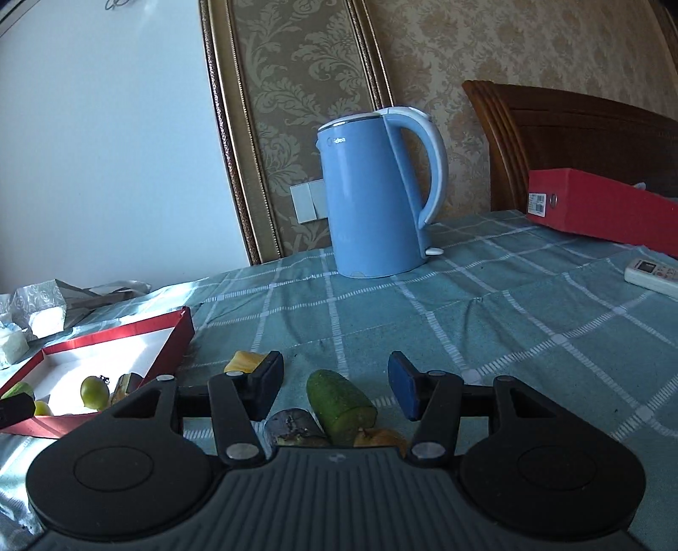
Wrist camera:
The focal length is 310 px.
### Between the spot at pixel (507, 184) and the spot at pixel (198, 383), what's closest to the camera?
The nearer one is the spot at pixel (198, 383).

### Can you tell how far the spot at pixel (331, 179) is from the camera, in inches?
It's about 17.5 inches away.

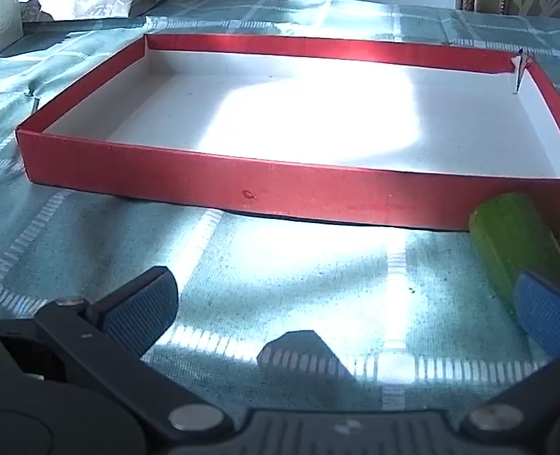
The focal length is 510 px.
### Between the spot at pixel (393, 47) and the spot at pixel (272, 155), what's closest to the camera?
The nearer one is the spot at pixel (272, 155).

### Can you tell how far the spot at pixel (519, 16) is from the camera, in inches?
It's about 24.4 inches away.

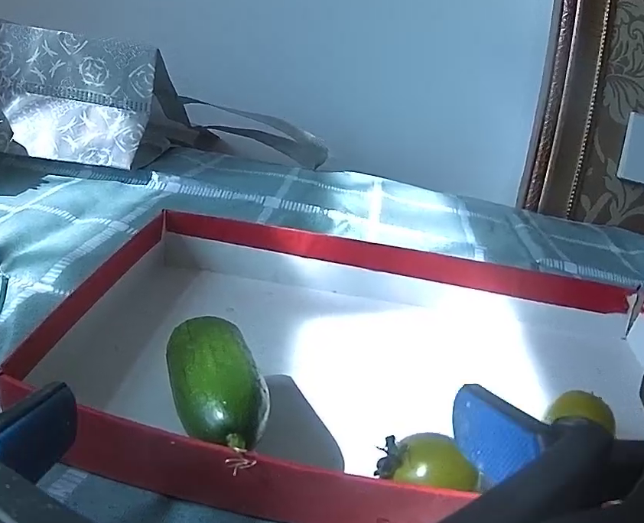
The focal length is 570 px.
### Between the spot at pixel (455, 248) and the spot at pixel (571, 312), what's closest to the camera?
The nearer one is the spot at pixel (571, 312).

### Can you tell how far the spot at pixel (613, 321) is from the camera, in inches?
It's about 13.3 inches away.

